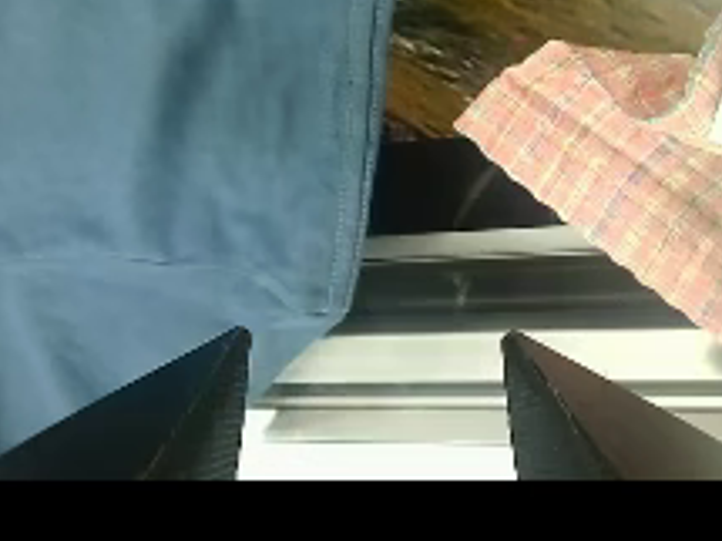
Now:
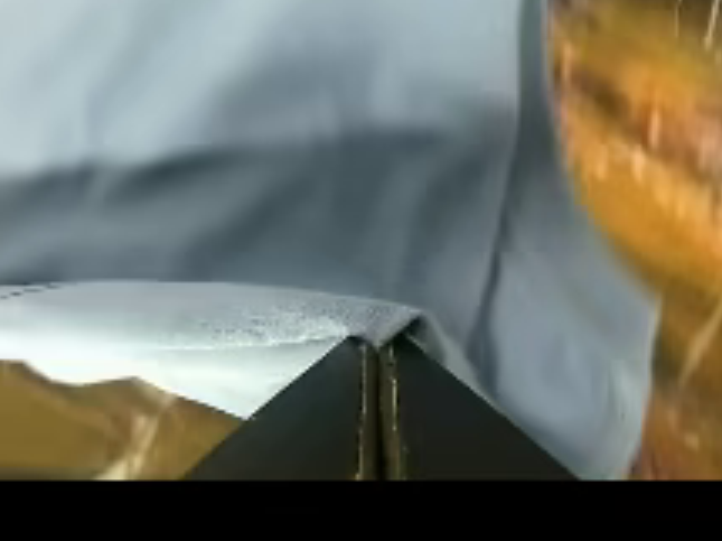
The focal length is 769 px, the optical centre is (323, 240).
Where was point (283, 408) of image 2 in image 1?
on the gripper
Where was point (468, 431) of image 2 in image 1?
on the gripper
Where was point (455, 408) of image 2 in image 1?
on the gripper
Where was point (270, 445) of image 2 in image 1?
on the gripper
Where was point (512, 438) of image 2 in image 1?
on the gripper
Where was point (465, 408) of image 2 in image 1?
on the gripper
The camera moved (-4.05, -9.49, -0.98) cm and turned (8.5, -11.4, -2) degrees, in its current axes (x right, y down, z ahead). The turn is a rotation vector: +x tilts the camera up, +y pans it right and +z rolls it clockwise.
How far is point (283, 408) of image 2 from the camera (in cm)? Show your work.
Match in image 1: it moves with the camera, so can't triangulate
Depth ~ 12.4 cm
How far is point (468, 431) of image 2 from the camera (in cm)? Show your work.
Match in image 1: it moves with the camera, so can't triangulate
Depth ~ 11.5 cm
